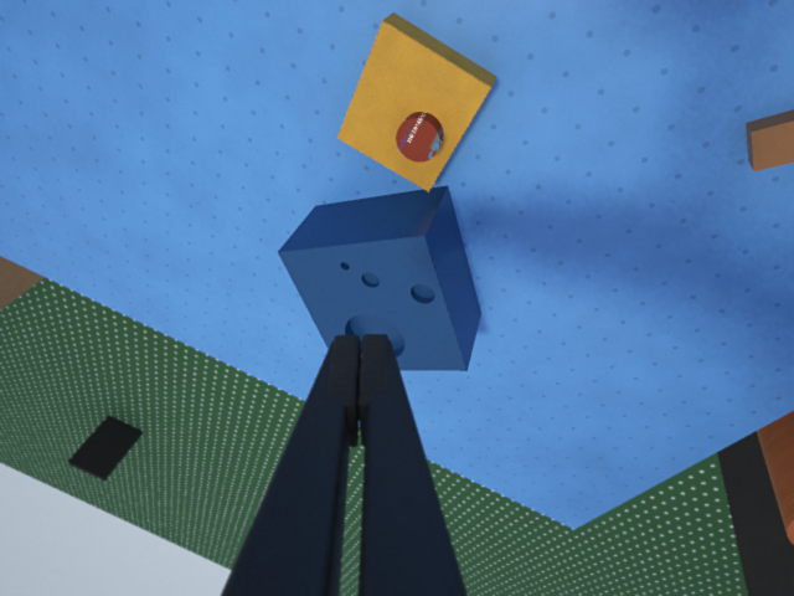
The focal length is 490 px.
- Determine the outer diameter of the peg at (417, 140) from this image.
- 24 millimeters
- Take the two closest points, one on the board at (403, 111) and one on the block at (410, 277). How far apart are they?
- 6 millimeters
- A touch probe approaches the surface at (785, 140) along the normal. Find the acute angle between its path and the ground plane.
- 90°
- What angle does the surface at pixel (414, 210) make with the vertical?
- 0°
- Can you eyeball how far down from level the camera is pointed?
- 46°
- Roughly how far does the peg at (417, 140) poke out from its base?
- 10 millimeters
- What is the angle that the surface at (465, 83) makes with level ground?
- 0°
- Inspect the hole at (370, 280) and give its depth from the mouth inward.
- 4 millimeters
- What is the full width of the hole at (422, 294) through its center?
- 15 millimeters
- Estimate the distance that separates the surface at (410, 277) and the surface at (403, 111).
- 90 millimeters
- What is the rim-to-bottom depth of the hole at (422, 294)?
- 5 millimeters
